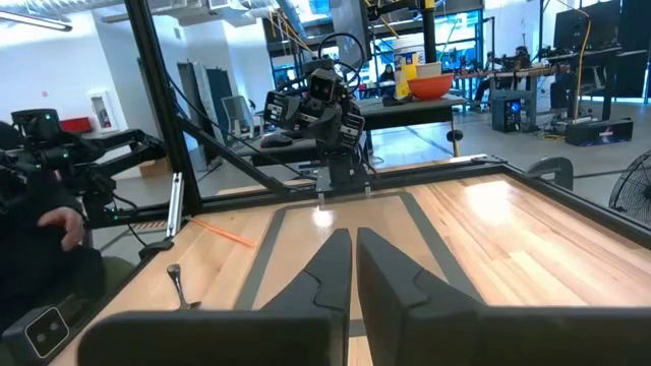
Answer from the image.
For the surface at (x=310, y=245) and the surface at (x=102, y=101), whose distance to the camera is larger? surface at (x=102, y=101)
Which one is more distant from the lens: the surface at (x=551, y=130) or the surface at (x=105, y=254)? surface at (x=551, y=130)
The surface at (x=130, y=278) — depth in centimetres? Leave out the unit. 52.8
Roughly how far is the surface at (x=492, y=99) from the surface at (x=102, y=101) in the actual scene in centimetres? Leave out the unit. 540.0
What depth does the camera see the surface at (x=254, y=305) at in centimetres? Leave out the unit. 41.7
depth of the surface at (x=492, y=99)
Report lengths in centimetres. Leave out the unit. 472.0
